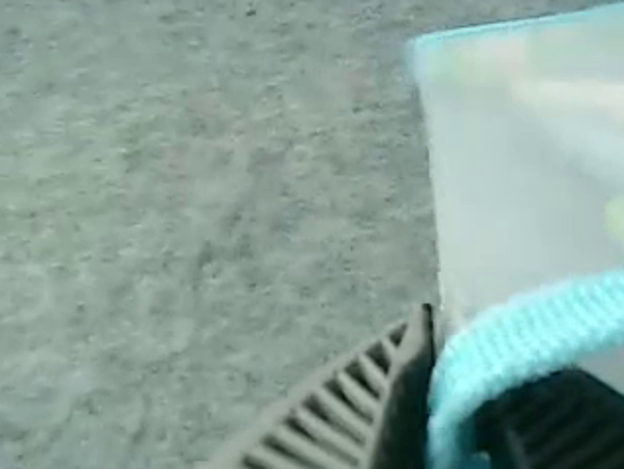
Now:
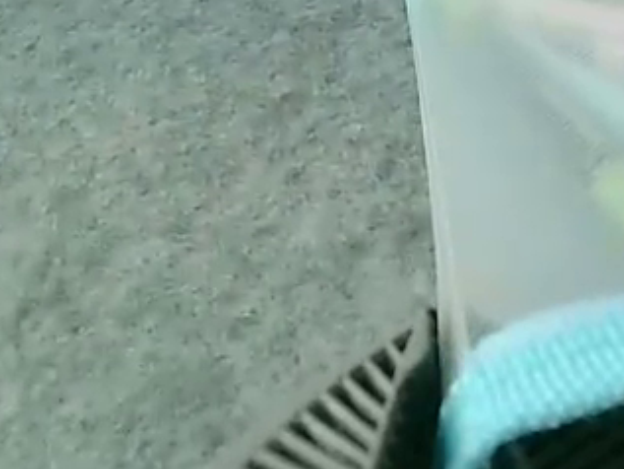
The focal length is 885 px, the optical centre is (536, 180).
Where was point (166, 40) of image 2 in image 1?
[381, 36]
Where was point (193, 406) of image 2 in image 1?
hidden
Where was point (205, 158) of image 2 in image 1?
[402, 155]
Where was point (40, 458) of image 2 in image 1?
[201, 397]
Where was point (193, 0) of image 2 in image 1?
[413, 6]
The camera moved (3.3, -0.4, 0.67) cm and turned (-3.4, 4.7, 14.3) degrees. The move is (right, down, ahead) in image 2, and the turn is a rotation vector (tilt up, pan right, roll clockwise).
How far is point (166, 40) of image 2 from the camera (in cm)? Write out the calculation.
In image 1: (381, 36)
Lens distortion: small
Corrected for the turn = (381, 36) rotated by (3.4, -4.7, -14.3) degrees = (265, 32)
Disparity in x = 265 - 166 = 99 px
Pixels from centre = 265 - 536 = -271 px
Depth = (focal length × move right - pixels from centre × move ahead) / disparity = (885 × 3.3 - (-271) × 0.67) / 99 = (2920.5 - (-181.57)) / 99 = 3102.07 / 99 = 31.3 cm
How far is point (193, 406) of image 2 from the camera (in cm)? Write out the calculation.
In image 1: hidden, so can't triangulate
Depth by eye ≈ 22.3 cm
